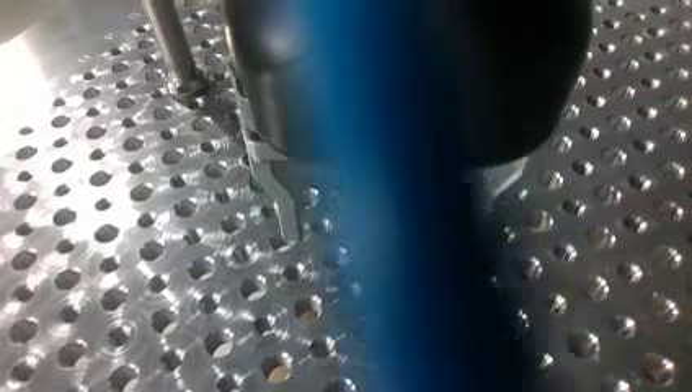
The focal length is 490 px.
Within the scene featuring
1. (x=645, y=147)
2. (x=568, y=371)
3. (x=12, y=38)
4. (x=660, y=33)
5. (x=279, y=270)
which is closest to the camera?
(x=568, y=371)

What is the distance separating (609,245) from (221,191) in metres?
0.139

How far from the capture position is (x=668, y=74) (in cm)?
21.7

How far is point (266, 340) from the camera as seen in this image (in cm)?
15.2

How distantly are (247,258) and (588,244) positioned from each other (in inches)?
4.54

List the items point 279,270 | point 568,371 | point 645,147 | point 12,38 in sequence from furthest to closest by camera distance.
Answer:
point 12,38 > point 645,147 > point 279,270 > point 568,371

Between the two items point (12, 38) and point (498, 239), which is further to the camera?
point (12, 38)

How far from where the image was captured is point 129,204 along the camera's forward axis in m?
0.188

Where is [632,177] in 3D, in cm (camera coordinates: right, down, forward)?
(10.3, -1.3, 18.3)

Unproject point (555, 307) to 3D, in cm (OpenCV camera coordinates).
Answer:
(6.3, 3.0, 15.3)

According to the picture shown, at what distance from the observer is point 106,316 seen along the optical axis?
0.160m

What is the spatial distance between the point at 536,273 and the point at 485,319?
2.4 centimetres

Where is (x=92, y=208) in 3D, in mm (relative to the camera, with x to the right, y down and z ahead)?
(-98, -1, 187)

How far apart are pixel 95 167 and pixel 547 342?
17.8cm

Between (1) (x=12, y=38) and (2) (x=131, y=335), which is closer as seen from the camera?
(2) (x=131, y=335)

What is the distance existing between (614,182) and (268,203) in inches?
5.01

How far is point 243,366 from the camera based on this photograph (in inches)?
5.81

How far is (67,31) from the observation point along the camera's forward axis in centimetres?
26.1

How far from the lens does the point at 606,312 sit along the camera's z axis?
152mm

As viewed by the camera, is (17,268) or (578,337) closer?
(578,337)

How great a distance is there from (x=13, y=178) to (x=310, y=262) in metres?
0.129

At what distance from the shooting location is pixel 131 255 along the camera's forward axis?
0.569 ft

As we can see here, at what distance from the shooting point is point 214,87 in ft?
0.742
